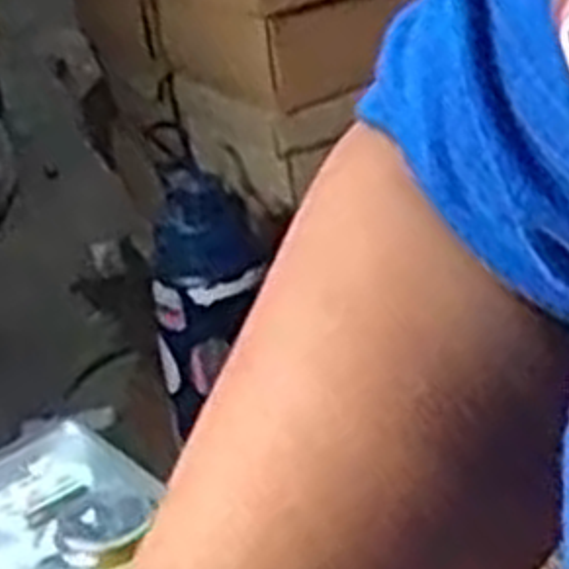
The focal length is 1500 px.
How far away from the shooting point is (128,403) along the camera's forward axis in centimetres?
140.1

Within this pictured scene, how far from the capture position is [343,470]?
0.30m

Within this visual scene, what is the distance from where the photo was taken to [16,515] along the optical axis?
2.972 ft

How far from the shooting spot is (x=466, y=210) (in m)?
0.32

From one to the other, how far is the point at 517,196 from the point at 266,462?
0.07 m

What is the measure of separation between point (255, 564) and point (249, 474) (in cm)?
2.2

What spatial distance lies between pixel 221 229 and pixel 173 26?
0.18m

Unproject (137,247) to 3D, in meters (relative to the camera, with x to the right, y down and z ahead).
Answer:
(-0.147, -0.038, 1.546)

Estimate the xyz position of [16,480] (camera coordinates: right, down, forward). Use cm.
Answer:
(-15.7, 11.5, 91.9)

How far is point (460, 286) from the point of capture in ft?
1.07

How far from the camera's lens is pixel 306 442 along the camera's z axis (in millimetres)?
301

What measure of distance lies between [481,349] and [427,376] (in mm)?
15

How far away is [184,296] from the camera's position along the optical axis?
1083 mm

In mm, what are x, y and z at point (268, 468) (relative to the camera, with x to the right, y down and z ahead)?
(-3, 36, 303)

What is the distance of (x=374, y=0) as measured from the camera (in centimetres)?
117.1

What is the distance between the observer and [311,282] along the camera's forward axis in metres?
0.33
